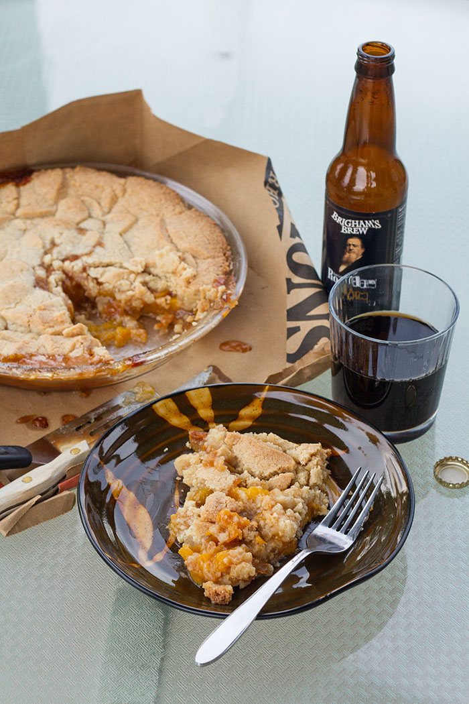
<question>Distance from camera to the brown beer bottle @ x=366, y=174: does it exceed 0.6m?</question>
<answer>Yep.</answer>
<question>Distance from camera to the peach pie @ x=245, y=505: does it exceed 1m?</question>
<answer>Nope.</answer>
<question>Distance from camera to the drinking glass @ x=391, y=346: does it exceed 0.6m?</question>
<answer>Yep.</answer>
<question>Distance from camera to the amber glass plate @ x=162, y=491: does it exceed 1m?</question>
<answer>Nope.</answer>
